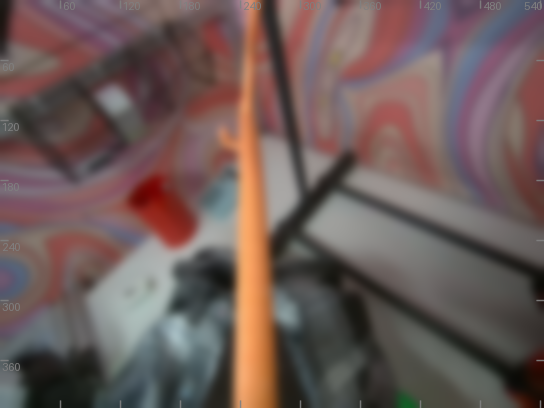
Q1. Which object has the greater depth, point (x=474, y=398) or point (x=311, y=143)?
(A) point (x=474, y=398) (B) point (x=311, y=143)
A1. B

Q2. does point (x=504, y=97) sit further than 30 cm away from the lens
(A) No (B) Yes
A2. B

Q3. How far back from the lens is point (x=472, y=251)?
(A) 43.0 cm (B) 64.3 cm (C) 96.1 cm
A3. A

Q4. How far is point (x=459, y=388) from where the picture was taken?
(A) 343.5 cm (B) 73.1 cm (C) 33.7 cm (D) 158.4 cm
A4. C

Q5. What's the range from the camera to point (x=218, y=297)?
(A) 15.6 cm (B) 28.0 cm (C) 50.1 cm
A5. B

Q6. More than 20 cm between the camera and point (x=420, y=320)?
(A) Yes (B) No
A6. A

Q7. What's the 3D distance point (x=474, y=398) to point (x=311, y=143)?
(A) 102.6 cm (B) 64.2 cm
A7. B

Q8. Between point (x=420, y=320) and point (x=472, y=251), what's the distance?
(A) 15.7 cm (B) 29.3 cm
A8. A

